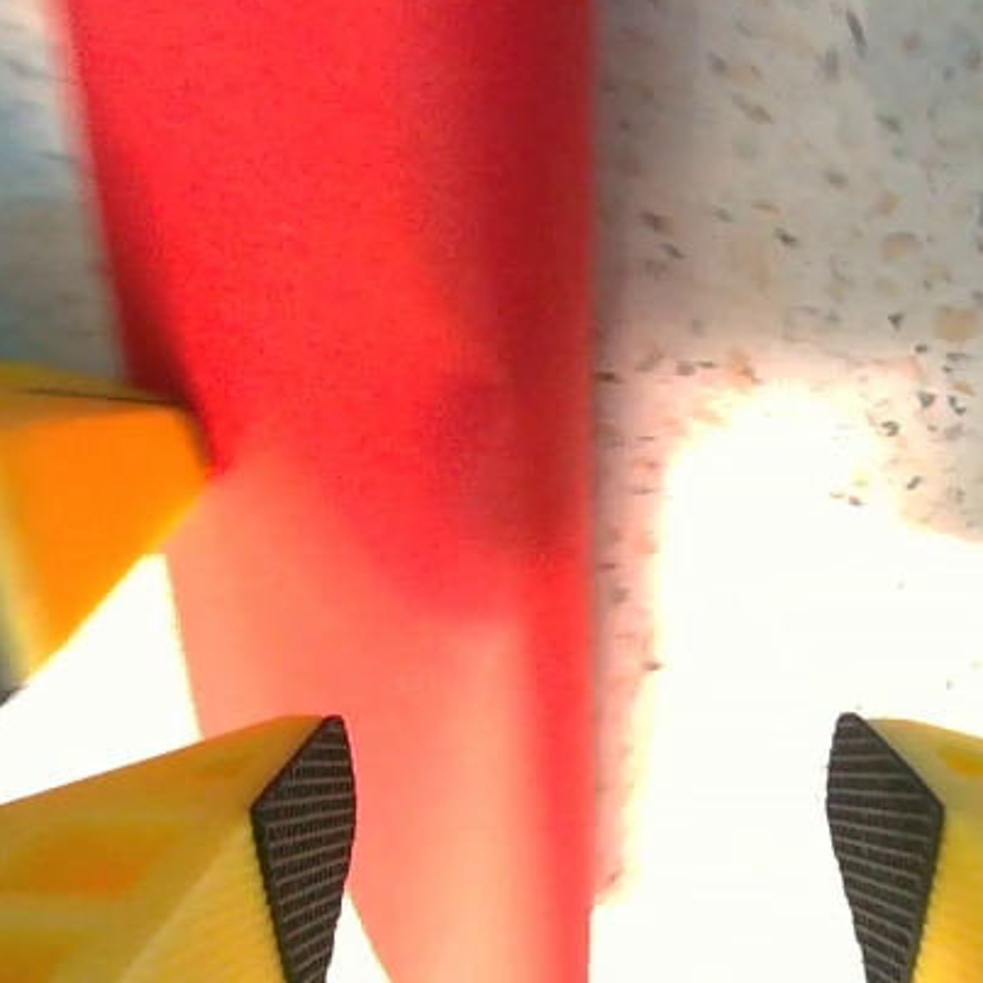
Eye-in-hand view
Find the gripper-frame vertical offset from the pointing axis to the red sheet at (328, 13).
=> It's 6.4cm up in the gripper's frame.
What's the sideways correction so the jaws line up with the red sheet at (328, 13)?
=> Roughly 3.1cm left for the red sheet at (328, 13).
